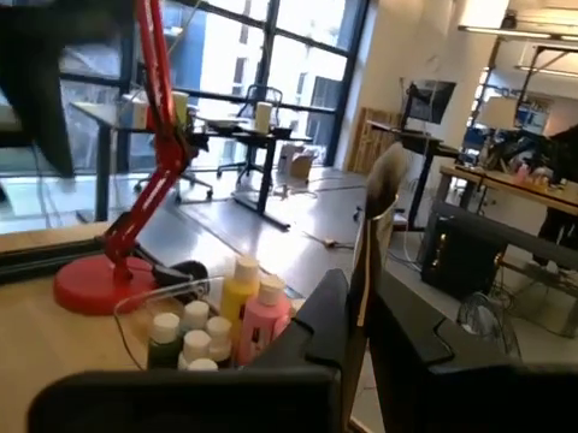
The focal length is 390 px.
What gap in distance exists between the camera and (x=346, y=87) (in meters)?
5.272

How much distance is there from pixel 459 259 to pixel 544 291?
3.030 ft

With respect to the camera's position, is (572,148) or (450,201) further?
(450,201)

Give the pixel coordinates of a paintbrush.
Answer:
(369, 238)

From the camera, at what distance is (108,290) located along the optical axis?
601 millimetres

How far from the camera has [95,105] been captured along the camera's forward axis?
260.2cm

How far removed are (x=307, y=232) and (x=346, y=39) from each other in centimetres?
294.3

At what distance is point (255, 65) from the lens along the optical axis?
4.248 meters

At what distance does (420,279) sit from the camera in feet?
9.410

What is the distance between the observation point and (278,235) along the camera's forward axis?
3.201m

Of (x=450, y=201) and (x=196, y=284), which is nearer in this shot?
(x=196, y=284)

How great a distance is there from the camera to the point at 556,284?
266.7 cm

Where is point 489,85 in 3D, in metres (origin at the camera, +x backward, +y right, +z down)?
(-4.851, 2.612, -1.703)

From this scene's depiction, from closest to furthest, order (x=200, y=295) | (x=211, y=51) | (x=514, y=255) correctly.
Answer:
(x=200, y=295) → (x=514, y=255) → (x=211, y=51)

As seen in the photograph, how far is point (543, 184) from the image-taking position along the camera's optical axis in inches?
102.13

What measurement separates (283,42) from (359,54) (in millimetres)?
1227

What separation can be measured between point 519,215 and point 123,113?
3163mm

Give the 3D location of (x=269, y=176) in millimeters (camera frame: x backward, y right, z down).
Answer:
(-3472, -166, -355)
